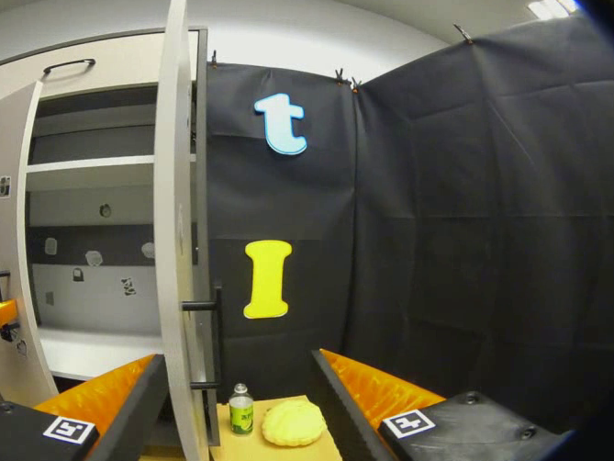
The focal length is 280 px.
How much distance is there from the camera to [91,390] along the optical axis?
69mm

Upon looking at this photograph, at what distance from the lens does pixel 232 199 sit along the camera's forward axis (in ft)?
2.353

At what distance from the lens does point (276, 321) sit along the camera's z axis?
32.30 inches

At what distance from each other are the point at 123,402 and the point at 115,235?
582mm

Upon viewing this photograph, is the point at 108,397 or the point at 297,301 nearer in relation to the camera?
the point at 108,397

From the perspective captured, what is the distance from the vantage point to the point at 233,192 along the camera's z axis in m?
0.718

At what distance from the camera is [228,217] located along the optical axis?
2.337 ft

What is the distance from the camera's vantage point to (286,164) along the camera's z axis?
791mm

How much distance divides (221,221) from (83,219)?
0.356 metres

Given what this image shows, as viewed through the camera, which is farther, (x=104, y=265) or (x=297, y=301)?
(x=297, y=301)

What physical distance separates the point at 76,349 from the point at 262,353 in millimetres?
571

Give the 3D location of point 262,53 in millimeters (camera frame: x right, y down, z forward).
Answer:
(-95, -701, 764)

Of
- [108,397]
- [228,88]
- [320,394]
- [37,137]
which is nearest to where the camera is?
[108,397]

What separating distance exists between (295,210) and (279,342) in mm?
478

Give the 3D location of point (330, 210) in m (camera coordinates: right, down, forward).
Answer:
(0.077, -0.070, 0.873)

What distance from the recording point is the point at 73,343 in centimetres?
39.6

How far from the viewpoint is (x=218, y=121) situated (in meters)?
0.676

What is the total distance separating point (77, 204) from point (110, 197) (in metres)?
0.091

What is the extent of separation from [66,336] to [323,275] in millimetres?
770

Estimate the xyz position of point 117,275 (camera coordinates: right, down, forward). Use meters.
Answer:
(-0.432, 0.118, 0.529)

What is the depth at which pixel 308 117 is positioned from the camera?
82.1cm

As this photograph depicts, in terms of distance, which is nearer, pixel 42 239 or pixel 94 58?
pixel 94 58

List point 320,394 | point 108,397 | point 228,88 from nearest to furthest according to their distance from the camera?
point 108,397, point 320,394, point 228,88
